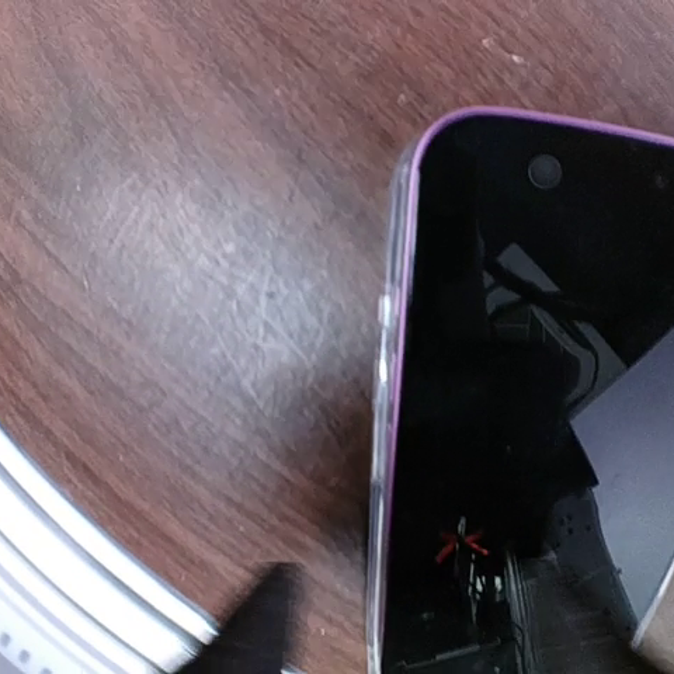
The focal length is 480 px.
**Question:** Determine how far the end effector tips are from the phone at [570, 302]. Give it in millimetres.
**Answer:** 67

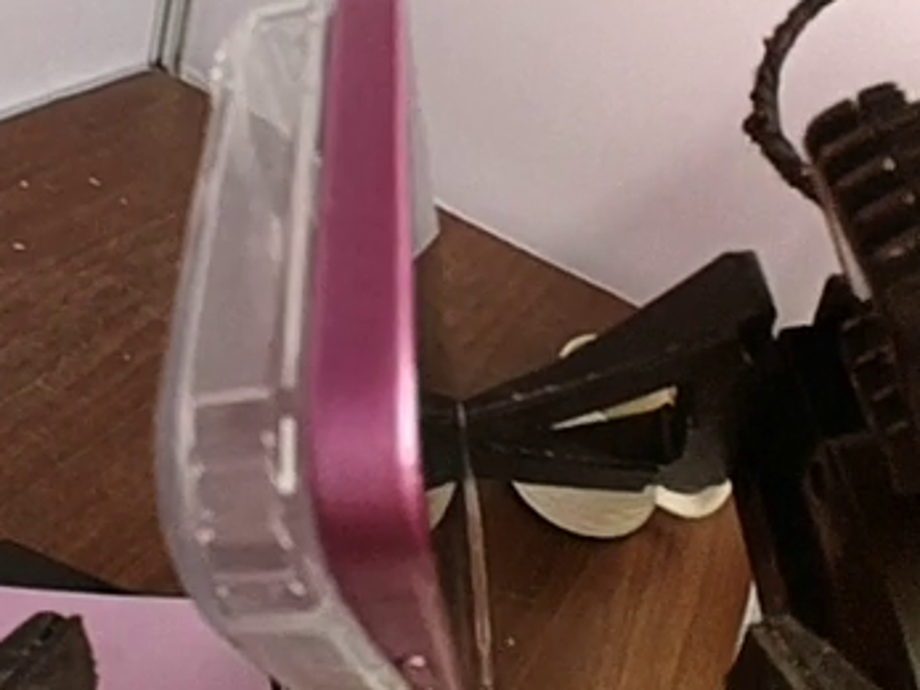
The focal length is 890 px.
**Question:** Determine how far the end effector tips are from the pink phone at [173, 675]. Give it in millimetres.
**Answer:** 302

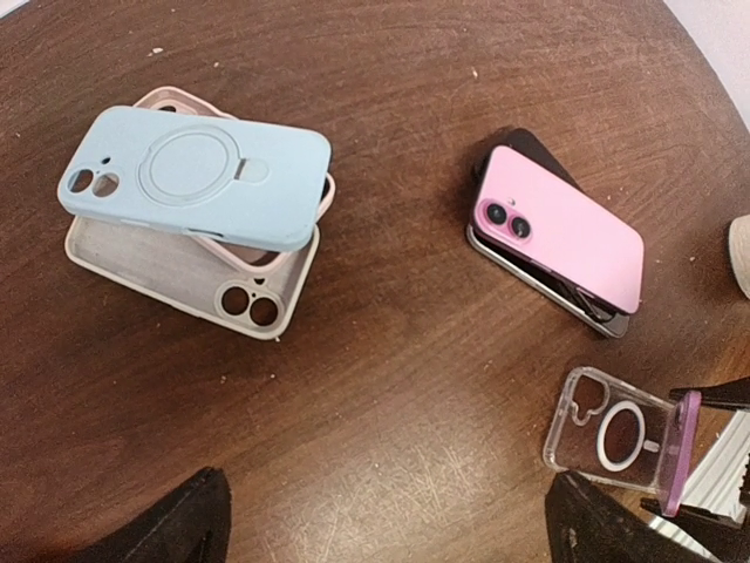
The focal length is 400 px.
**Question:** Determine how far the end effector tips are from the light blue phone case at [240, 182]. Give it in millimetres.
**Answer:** 163

